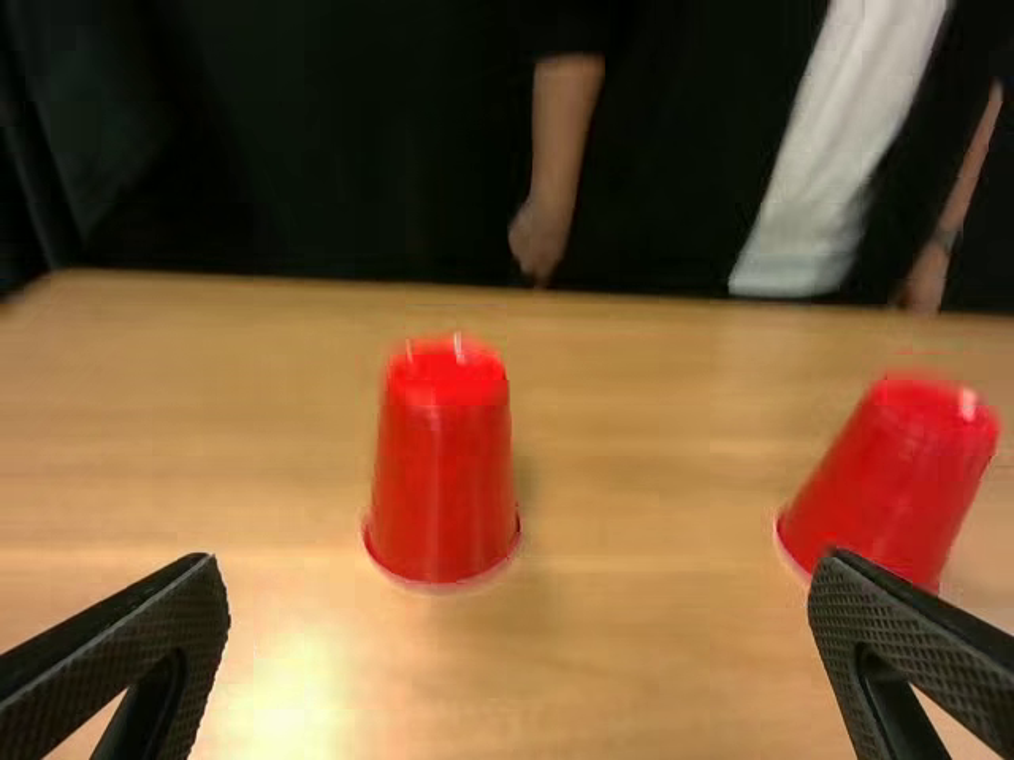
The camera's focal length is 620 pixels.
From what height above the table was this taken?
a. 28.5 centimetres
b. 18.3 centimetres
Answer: a
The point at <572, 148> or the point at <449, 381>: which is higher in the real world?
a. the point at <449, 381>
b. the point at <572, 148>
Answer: b
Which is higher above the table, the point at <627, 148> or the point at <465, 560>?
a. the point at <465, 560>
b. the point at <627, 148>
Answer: b
